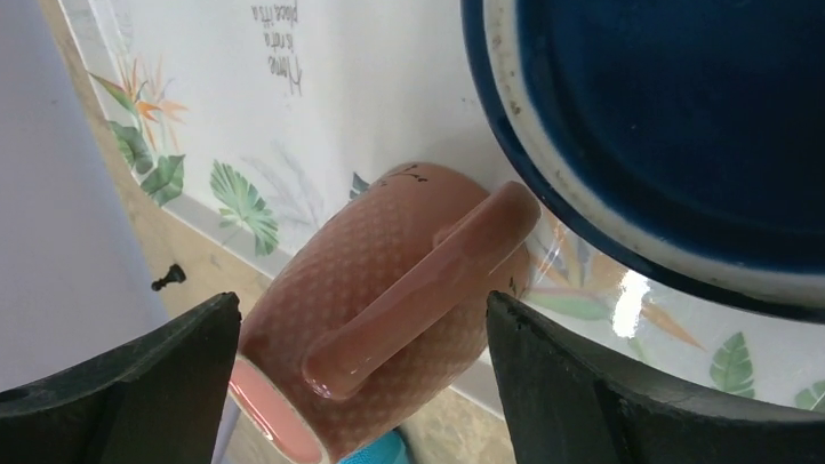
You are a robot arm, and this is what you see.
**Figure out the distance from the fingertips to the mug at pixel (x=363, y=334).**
Something like 0.008 meters.

